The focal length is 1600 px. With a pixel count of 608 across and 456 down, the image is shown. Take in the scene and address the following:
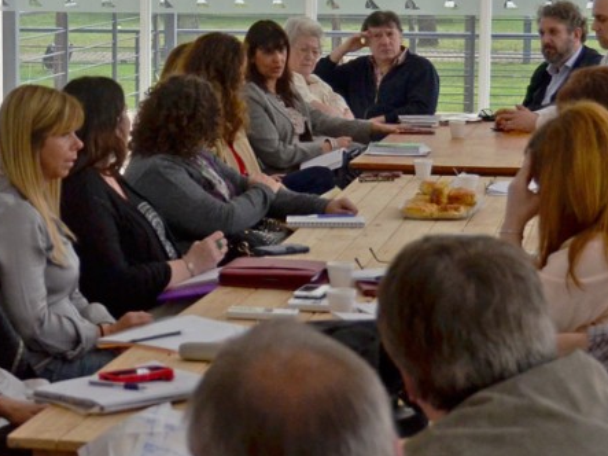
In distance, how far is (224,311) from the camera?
4.30m

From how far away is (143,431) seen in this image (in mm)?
2854

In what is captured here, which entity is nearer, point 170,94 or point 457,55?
point 170,94

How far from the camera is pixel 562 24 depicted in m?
9.20

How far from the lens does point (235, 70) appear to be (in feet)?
22.0

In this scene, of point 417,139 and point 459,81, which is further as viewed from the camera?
point 459,81

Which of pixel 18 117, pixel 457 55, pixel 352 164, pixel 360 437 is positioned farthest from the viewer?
pixel 457 55

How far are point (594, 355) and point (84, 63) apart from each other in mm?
9935

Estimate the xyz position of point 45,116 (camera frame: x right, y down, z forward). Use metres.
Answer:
(-0.74, -0.32, 4.54)

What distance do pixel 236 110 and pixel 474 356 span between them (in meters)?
4.66

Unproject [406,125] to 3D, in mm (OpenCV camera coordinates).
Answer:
(575, -572, 8978)

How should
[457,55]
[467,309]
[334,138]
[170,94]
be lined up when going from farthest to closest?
[457,55] → [334,138] → [170,94] → [467,309]

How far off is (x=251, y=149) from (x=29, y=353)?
2960mm

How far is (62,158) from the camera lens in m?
4.60

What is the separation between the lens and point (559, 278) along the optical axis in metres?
3.74

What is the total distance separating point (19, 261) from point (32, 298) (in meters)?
0.11

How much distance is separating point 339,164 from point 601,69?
3091 millimetres

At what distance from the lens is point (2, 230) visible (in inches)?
175

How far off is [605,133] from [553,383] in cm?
163

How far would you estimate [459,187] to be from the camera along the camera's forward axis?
20.5 feet

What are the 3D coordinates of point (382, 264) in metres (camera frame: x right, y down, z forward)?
(0.24, 0.11, 4.93)

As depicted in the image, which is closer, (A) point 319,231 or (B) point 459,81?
(A) point 319,231

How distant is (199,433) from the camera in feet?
5.26
